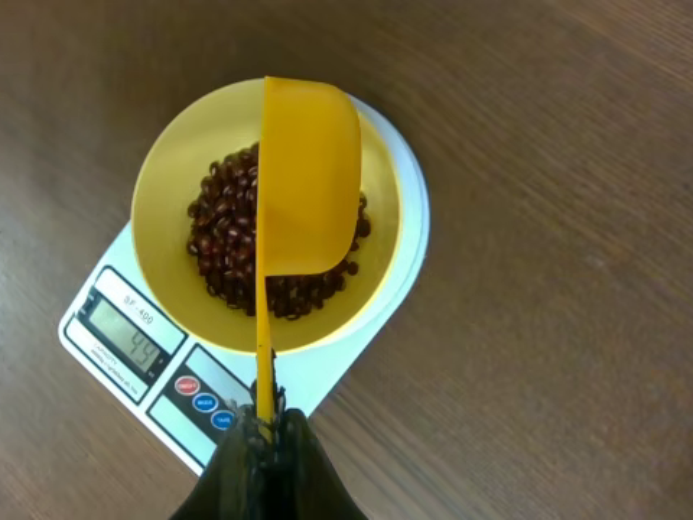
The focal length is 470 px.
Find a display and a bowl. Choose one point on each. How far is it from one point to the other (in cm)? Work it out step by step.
Display: at (126, 337), depth ≈ 28.1 cm
Bowl: at (215, 127), depth ≈ 22.8 cm
Difference in the image plane ≈ 12.6 cm
Depth difference = 28.1 - 22.8 = 5.3 cm
Total distance = sqrt(difference in the image plane^2 + depth difference^2) = sqrt(12.6^2 + 5.3^2) = 13.7 cm
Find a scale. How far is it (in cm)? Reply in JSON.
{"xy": [176, 380], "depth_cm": 27.1}
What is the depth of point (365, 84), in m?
0.28
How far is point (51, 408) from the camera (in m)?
0.31
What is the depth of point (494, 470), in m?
0.25
